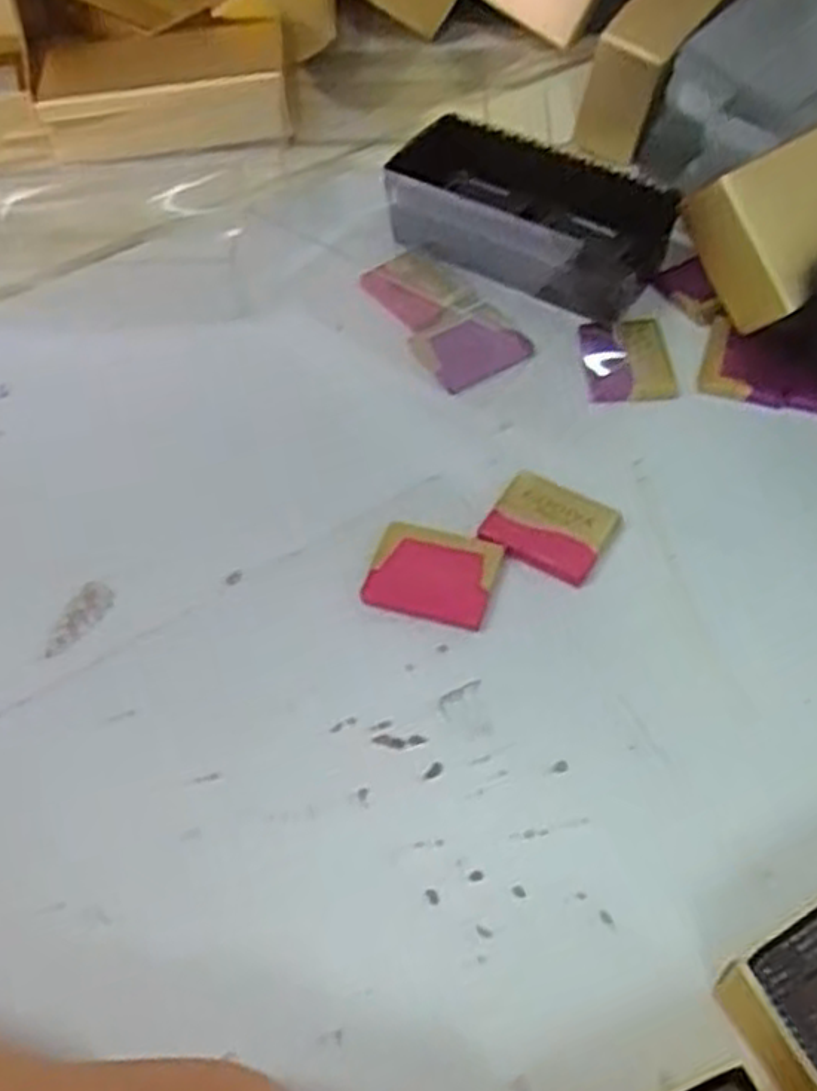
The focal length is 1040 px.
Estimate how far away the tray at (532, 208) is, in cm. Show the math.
Opposite edges: (388, 160), (658, 270)
Actual size ≈ 12.0 cm
Size in the image = √((658 − 388)² + (270 − 160)²) = 292 px
Distance = focal length × actual size ÷ size in the image = 1040 × 12.0 ÷ 292 = 42.7 cm
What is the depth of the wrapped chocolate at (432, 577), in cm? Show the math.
Opposite edges: (372, 560), (493, 589)
Actual size ≈ 4.1 cm
Size in the image = √((493 − 372)² + (589 − 560)²) = 124 px
Distance = focal length × actual size ÷ size in the image = 1040 × 4.1 ÷ 124 = 34.4 cm
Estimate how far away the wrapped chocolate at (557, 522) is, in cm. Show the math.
Opposite edges: (496, 501), (604, 553)
Actual size ≈ 4.0 cm
Size in the image = √((604 − 496)² + (553 − 501)²) = 120 px
Distance = focal length × actual size ÷ size in the image = 1040 × 4.0 ÷ 120 = 34.7 cm
